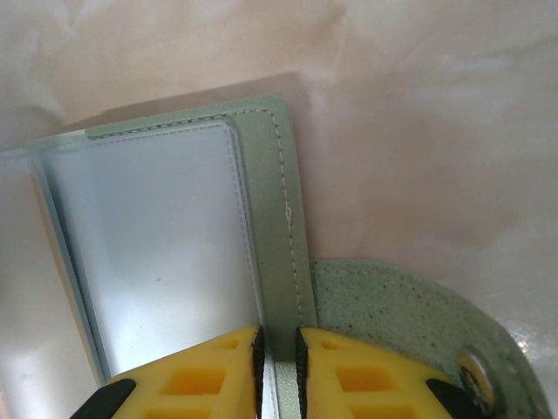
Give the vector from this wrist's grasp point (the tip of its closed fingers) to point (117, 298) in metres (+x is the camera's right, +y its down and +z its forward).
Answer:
(-0.050, -0.009, 0.011)

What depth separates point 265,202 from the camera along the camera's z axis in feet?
0.279

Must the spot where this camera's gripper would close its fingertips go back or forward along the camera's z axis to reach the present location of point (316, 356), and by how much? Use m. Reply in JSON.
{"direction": "back", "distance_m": 0.021}

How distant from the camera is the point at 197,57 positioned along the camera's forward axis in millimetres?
88

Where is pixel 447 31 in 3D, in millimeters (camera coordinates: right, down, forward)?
(35, -38, 71)

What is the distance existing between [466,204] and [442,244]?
1.0 centimetres

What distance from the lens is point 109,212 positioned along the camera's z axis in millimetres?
99

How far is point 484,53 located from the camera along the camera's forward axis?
70 mm

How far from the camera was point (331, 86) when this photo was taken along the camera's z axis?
80 mm

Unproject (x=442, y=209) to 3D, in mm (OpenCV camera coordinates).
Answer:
(37, -1, 78)

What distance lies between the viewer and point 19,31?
4.02 inches

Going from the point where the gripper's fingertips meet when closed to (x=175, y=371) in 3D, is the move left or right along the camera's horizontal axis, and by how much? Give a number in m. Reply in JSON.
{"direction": "left", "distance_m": 0.021}

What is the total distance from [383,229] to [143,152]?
6.6 centimetres

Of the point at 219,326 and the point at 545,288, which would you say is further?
the point at 219,326

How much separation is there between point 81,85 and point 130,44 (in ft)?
0.068

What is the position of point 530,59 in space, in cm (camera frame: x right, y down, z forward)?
(5.0, -3.1, 6.8)

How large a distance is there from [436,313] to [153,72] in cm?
9.4

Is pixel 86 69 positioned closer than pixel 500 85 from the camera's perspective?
No

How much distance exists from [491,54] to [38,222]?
130 mm

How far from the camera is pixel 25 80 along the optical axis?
0.105 m

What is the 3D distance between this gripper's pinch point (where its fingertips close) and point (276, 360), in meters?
0.005

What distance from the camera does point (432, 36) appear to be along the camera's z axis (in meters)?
0.072

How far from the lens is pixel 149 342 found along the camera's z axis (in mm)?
105
